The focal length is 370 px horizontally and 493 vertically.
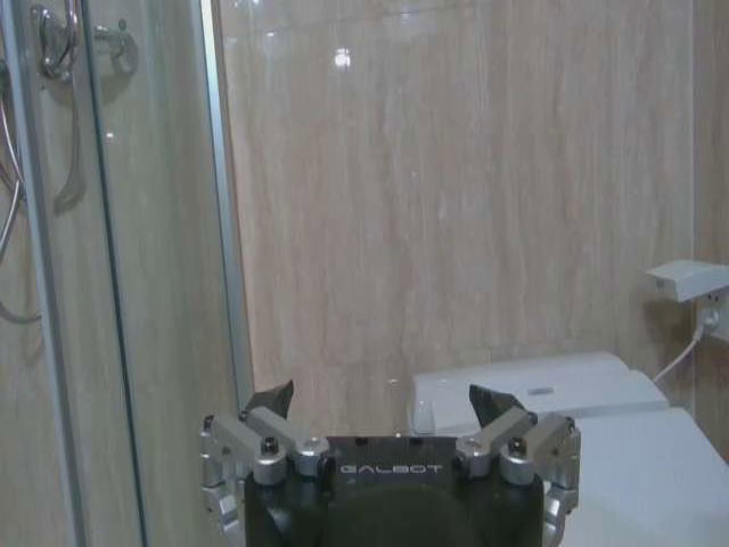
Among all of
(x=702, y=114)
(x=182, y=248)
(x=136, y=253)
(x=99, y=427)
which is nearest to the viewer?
(x=99, y=427)

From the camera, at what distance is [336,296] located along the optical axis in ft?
2.876

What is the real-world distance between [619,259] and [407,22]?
25.39 inches

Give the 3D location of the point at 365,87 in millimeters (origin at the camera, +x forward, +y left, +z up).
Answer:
(852, 5, 332)

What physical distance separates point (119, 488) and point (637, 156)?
3.628 feet

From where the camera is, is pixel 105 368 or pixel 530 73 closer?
pixel 105 368

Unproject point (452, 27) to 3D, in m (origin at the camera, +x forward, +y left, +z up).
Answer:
(0.837, -0.195, 0.428)

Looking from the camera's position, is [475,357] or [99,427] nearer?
[99,427]

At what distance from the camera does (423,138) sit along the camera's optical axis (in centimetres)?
85.6

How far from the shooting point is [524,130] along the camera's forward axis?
851 millimetres

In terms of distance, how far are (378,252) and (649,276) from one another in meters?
0.599

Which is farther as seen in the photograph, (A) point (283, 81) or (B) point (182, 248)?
(A) point (283, 81)

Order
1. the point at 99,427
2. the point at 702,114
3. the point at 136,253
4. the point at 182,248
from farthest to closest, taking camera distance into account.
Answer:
the point at 702,114 → the point at 182,248 → the point at 136,253 → the point at 99,427

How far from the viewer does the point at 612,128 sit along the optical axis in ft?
2.781

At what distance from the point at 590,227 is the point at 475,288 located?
29.2 centimetres

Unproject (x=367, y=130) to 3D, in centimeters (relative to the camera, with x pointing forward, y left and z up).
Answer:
(85.9, 0.0, 25.8)

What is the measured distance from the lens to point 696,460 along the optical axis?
1.641 ft

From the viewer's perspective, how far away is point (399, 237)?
867 millimetres

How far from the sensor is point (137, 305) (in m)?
0.560

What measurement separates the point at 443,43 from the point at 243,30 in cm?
46.7

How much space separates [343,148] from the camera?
2.833 ft

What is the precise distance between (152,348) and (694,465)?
2.614 feet

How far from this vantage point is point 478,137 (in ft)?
2.799
